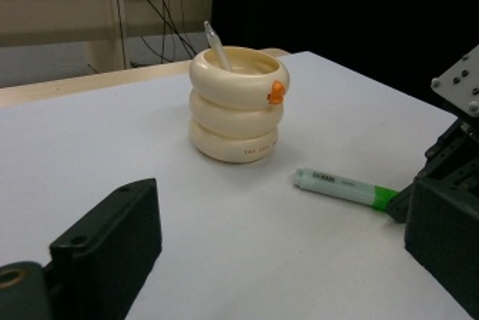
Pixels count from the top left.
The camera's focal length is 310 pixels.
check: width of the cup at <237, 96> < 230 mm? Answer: yes
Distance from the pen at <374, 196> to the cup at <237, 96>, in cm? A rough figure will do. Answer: 17 cm
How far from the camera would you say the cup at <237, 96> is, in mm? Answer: 284 mm
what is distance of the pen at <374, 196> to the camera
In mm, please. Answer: 309 mm
